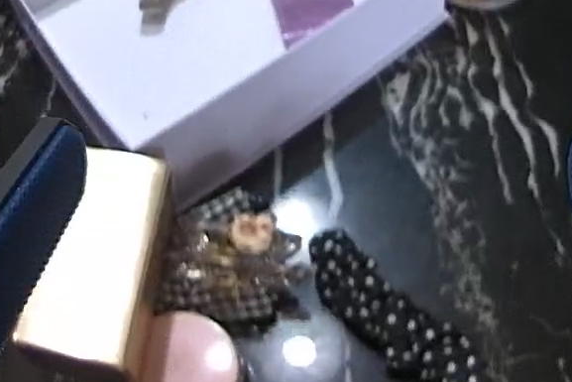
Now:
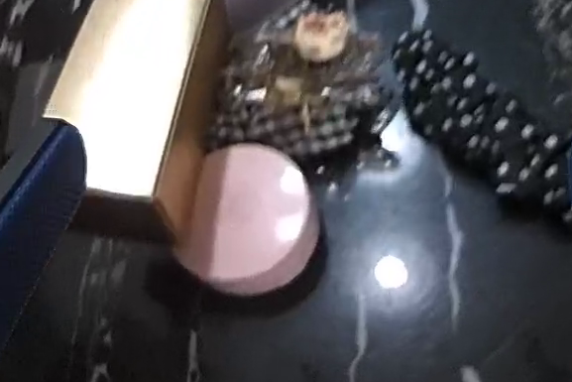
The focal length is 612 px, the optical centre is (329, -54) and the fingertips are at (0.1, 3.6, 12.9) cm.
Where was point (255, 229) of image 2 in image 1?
[194, 380]
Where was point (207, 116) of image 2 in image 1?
[156, 284]
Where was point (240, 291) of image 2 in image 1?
out of view
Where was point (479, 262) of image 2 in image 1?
out of view
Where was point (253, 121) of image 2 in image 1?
[193, 292]
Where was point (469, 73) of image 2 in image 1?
[369, 275]
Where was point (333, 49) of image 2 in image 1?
[261, 247]
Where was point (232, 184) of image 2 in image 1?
[176, 343]
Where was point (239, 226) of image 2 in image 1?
[182, 377]
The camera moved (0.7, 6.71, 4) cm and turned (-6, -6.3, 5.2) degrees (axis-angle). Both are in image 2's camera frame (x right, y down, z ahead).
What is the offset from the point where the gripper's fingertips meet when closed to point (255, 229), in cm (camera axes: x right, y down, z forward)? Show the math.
Same point in image 1: (194, 380)
Lens distortion: too large to triangulate
Depth by eye ~ 17.5 cm
Right of the camera ~ -2.3 cm
Down from the camera ~ 8.8 cm
From the fingertips = (right, down, depth) - fingertips = (-2.3, 8.8, 17.5) - (0.1, 3.6, 12.9) = (-2.4, 5.2, 4.6) cm
Between the fingers? no
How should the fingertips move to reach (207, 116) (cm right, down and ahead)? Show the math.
Same point in image 1: (156, 284)
Lens distortion: too large to triangulate
Depth by eye ~ 20.5 cm
Right of the camera ~ -4.2 cm
Down from the camera ~ 5.9 cm
From the fingertips = (right, down, depth) - fingertips = (-4.2, 5.9, 20.5) - (0.1, 3.6, 12.9) = (-4.3, 2.3, 7.6) cm
Between the fingers? no
